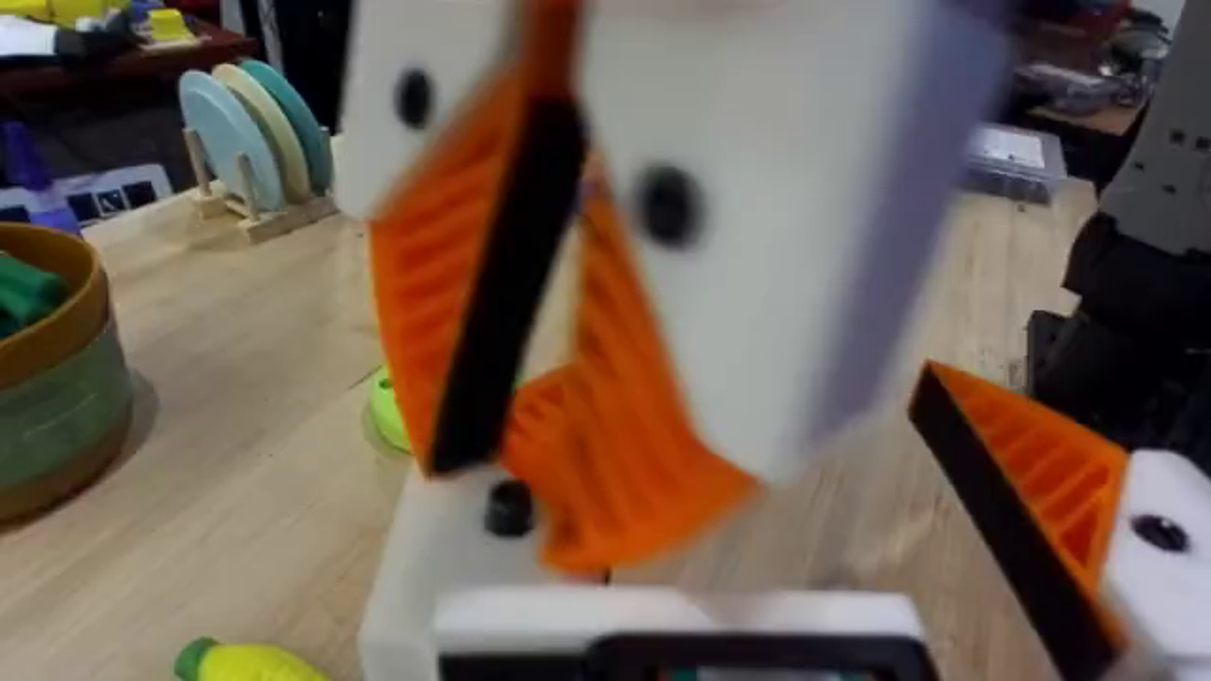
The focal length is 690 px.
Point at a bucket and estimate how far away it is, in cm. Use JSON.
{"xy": [46, 369], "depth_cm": 30.4}
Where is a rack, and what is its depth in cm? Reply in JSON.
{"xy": [288, 224], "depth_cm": 57.8}
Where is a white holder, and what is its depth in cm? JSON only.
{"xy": [434, 579], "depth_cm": 14.2}
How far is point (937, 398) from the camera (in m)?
0.14
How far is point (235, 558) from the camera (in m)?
0.32
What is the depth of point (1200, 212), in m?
0.33
